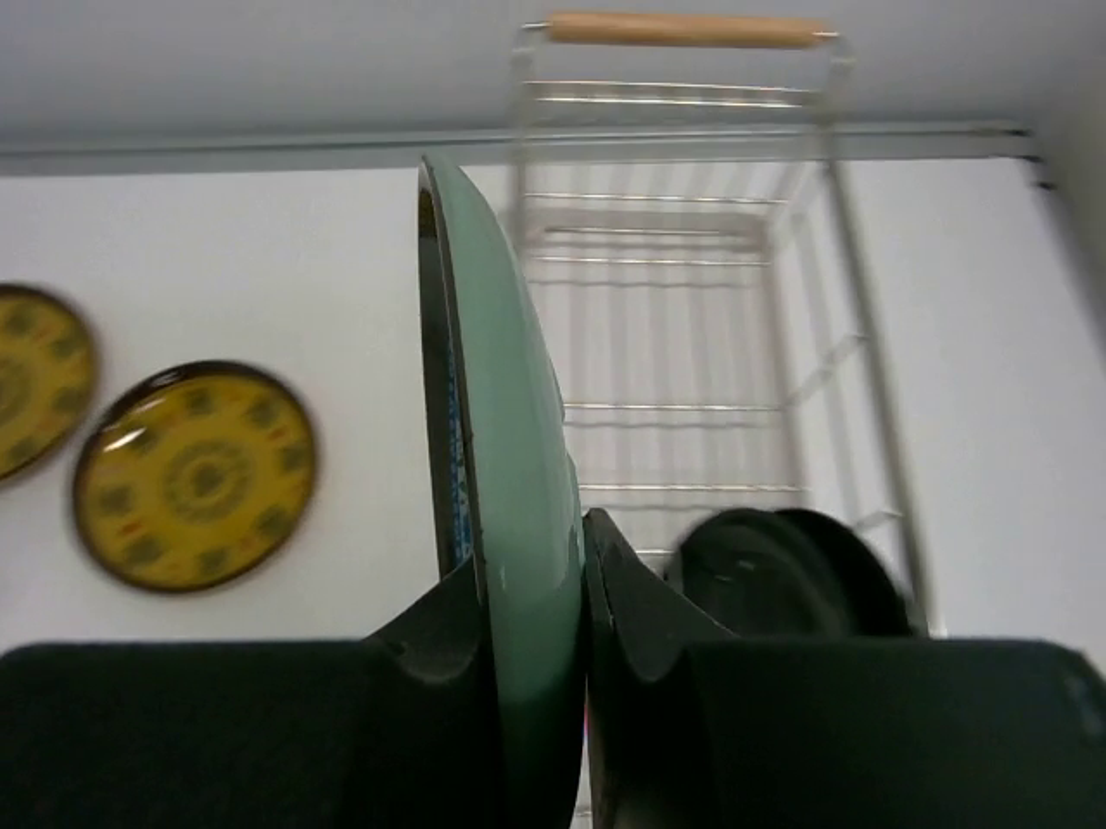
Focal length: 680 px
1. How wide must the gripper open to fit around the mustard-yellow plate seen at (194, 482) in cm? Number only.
14.7
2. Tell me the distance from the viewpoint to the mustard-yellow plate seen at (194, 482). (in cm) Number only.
42.4
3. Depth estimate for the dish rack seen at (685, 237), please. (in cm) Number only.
50.8
